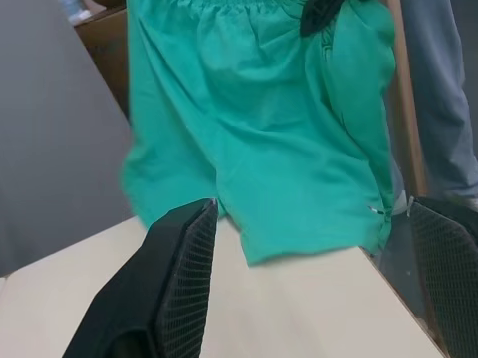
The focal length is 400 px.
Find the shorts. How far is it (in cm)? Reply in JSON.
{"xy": [253, 104], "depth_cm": 44.8}
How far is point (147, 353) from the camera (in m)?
0.061
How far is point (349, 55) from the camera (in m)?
0.399
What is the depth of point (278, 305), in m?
0.332
